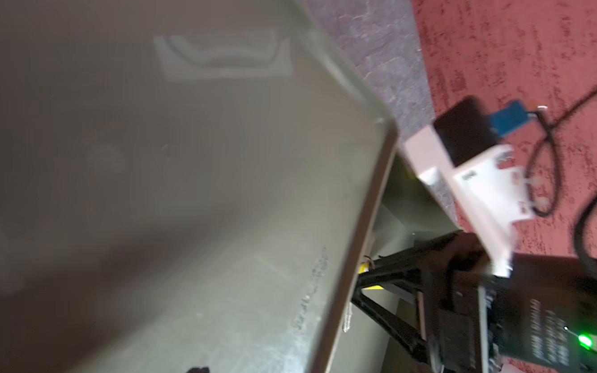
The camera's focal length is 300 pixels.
Query: What's the distance to the surface at x=492, y=121 from the camera position, in cm? Number only.
Result: 16.3
Query: How far is the surface at x=467, y=196 located from the surface at x=543, y=44, in cm? Number only.
Result: 55.1
Query: please estimate depth for the surface at x=536, y=361
Give it in cm. Number only.
Result: 14.3
Query: For this image, determine the depth of the surface at x=543, y=44. Give it in cm. Number only.
Result: 53.1
Query: Give the depth of the surface at x=287, y=302 relative to the camera. Give it in cm. Number only.
Result: 14.5
